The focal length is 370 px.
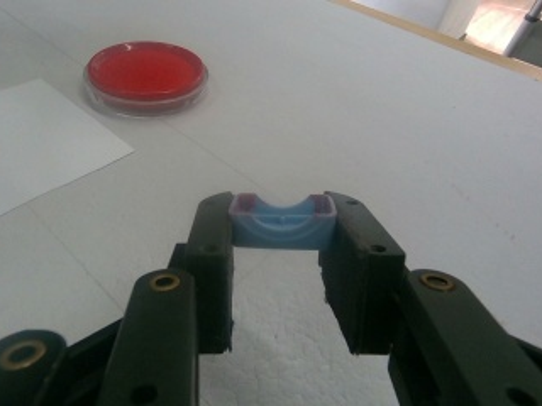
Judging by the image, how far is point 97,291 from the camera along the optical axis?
14.0 centimetres

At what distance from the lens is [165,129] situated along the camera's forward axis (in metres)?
0.218

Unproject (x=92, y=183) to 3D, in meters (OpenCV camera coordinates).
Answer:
(-0.090, -0.010, 0.179)

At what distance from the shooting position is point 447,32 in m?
1.708

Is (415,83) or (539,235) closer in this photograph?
(539,235)

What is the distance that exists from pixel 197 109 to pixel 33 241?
0.129m

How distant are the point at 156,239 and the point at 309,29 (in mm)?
284

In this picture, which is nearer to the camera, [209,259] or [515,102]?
[209,259]

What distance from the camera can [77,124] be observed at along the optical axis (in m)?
0.209

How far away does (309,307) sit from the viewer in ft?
0.494

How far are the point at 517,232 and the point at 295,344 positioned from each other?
140 millimetres

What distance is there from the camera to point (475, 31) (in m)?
2.256

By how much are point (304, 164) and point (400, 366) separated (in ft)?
0.506

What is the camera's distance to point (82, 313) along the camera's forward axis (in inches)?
5.23

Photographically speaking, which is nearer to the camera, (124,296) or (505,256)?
(124,296)

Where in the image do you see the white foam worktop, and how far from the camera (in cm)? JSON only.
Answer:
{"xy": [437, 144], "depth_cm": 25.0}

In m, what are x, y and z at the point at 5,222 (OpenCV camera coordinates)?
(-0.118, 0.009, 0.155)

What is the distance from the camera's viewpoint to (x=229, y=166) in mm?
203
